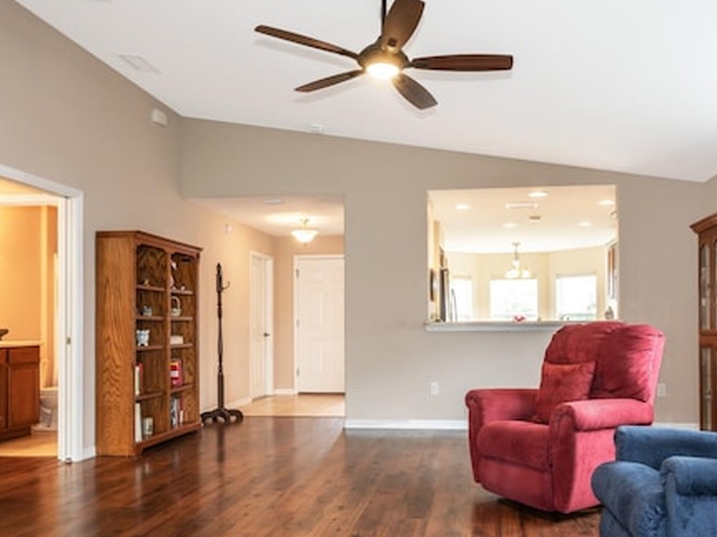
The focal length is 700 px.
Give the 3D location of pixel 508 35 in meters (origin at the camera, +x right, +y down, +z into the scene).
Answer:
(0.83, -1.29, 3.95)

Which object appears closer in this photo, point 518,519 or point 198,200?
point 518,519

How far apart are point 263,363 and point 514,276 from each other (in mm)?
7075

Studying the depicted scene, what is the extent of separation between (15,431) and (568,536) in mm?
5128

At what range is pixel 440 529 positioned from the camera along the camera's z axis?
11.4 ft

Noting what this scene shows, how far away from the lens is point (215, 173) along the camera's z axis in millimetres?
7100

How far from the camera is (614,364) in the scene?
394cm

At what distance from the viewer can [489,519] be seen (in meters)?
3.65

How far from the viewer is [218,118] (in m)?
7.04

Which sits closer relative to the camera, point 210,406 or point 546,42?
point 546,42

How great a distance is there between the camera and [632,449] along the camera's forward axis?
2.84m

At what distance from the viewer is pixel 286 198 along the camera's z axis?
7160mm

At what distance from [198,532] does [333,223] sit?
583 centimetres

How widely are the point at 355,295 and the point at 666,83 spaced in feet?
11.6

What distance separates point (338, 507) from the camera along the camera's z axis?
3918mm

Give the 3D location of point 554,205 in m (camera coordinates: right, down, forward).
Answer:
(2.35, -0.75, 8.43)

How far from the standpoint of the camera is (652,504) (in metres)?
2.27

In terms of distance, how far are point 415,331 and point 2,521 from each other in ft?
12.9

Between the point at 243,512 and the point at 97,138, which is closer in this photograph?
the point at 243,512

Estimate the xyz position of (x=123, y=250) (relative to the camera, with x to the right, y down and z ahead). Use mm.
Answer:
(-1853, -142, 5606)

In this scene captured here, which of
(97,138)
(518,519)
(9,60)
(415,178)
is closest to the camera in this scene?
(518,519)

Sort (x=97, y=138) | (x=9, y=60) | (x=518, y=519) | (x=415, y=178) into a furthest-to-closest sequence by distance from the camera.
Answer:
(x=415, y=178)
(x=97, y=138)
(x=9, y=60)
(x=518, y=519)

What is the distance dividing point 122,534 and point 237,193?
4.14m
